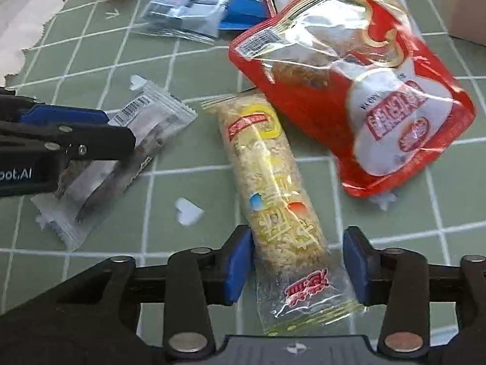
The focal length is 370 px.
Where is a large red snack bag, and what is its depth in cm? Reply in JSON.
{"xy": [336, 63], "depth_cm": 17.7}
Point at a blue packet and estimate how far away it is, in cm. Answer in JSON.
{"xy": [247, 10], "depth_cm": 24.5}
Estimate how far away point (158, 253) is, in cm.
17.0
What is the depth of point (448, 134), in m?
0.167
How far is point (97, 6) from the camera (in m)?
0.296
